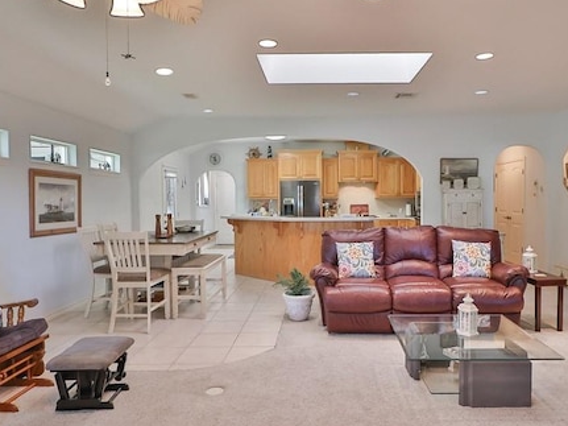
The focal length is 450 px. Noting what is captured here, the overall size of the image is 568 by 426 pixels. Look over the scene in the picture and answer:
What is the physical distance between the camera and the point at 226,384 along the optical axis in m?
3.07

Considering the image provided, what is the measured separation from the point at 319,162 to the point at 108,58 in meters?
5.91

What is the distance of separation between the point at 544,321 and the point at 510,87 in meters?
2.66

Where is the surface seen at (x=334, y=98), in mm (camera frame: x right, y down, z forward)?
(636, -1433, 5591)

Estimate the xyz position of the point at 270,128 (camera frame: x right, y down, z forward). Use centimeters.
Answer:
(-19, -130, 695)

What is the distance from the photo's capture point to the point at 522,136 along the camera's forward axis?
6.63 meters

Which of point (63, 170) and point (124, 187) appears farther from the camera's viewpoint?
point (124, 187)

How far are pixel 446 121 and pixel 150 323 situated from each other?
508 centimetres

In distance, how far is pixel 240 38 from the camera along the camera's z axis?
3.63 m

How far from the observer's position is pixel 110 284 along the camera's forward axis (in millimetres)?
5593

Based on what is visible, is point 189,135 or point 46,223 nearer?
point 46,223

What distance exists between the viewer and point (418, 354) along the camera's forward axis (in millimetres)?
2764

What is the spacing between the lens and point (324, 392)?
2.89 meters

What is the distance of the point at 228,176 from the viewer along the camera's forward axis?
12.0 metres

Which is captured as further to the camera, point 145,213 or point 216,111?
point 145,213

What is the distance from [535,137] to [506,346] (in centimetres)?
497

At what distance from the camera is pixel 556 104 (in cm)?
593

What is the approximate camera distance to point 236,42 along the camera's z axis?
3.72 m

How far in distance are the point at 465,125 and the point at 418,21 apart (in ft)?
12.9

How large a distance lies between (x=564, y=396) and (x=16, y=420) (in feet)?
11.0

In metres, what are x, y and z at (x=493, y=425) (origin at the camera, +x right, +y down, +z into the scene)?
(1.17, 1.18, 2.37)

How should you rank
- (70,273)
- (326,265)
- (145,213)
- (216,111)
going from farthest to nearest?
(145,213) → (216,111) → (70,273) → (326,265)

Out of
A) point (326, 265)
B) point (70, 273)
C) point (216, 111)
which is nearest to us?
point (326, 265)
